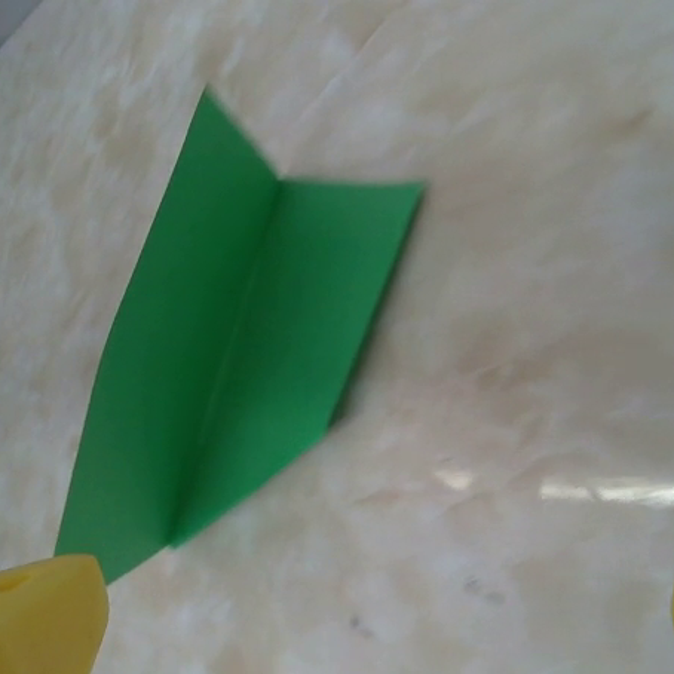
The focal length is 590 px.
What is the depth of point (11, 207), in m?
0.498
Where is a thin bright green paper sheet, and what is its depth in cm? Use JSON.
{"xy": [260, 278], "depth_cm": 27.2}
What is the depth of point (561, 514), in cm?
17.0
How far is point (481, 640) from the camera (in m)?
0.178
